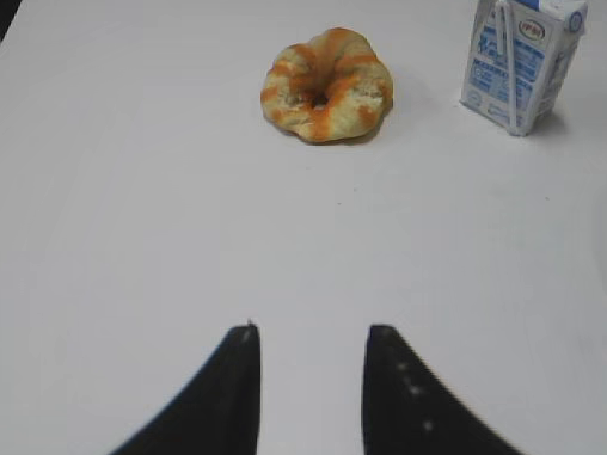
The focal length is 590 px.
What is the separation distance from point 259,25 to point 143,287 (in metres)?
0.291

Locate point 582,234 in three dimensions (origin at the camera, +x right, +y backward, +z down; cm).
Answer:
(18.4, -39.3, 0.5)

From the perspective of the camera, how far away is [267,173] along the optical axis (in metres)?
0.431

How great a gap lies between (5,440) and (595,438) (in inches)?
12.29

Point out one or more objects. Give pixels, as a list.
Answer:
- bread ring (329, 85)

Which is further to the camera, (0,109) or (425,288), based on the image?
(0,109)

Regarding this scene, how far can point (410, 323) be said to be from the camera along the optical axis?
355 mm

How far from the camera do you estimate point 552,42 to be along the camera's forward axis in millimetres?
377

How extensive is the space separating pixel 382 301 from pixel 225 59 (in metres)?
0.275

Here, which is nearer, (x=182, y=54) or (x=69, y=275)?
(x=69, y=275)

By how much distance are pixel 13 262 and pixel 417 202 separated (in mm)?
274

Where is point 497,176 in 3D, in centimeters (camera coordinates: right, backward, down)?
(14.0, -42.5, -3.7)

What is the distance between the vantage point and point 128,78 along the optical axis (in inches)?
19.82

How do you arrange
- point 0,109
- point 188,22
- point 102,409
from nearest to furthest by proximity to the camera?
1. point 102,409
2. point 0,109
3. point 188,22

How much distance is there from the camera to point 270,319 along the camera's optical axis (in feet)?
1.170

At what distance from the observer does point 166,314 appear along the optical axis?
362 mm

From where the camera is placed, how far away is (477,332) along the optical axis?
0.352 meters

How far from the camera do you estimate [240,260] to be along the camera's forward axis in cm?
38.5
